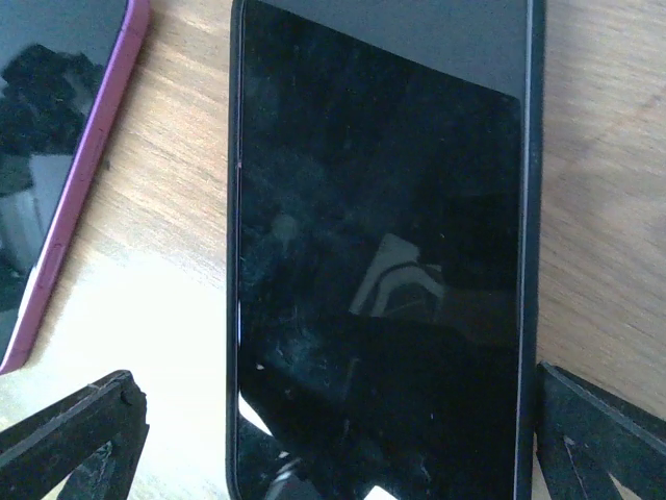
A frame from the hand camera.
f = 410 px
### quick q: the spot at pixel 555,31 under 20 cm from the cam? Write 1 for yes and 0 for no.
1

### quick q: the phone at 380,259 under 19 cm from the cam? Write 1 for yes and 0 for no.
1

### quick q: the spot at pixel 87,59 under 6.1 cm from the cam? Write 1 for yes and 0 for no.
0

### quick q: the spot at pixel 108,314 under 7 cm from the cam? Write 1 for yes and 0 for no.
0

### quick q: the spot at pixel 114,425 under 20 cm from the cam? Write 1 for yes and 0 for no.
1

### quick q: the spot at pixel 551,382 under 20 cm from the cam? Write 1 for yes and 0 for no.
1

